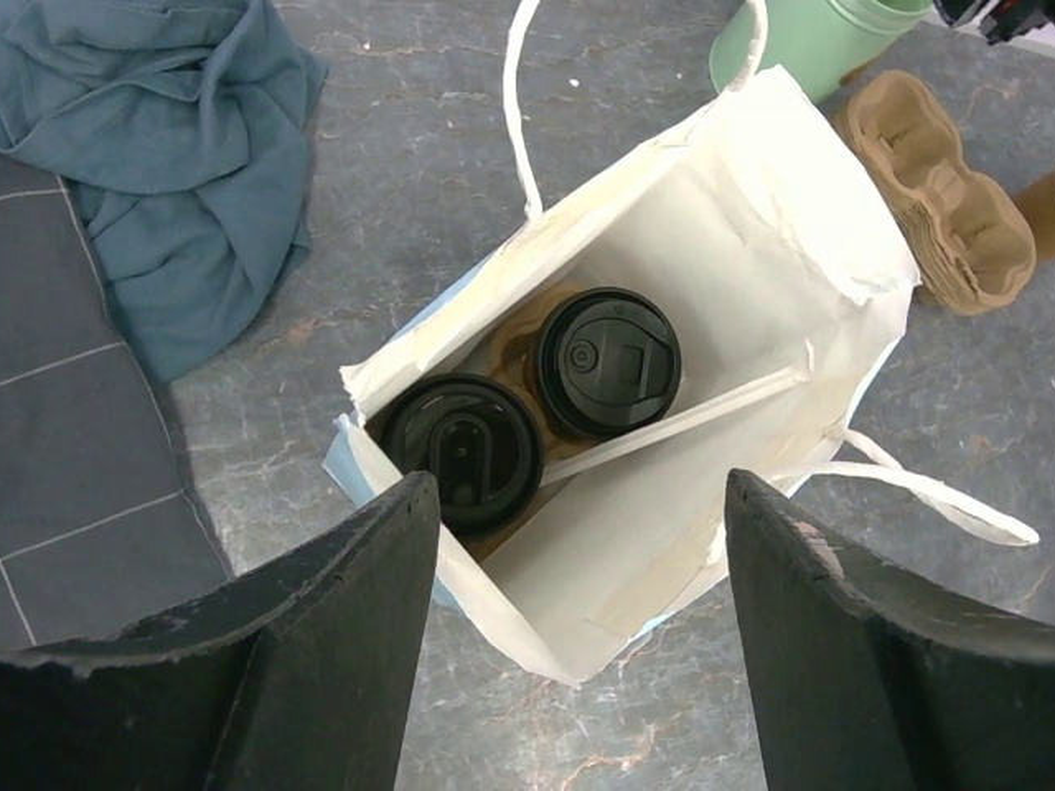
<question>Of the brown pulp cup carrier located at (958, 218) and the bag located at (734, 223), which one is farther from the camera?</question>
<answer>The brown pulp cup carrier is farther.</answer>
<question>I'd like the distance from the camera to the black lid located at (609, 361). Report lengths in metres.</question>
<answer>The black lid located at (609, 361) sits about 0.400 metres away.</answer>
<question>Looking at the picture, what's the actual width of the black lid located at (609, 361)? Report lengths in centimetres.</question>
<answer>8.3 centimetres, roughly.</answer>
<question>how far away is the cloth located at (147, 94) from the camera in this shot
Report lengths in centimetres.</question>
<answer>Around 39.5 centimetres.</answer>
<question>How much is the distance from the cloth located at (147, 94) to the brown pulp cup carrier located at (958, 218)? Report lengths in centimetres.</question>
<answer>I get 61.2 centimetres.</answer>
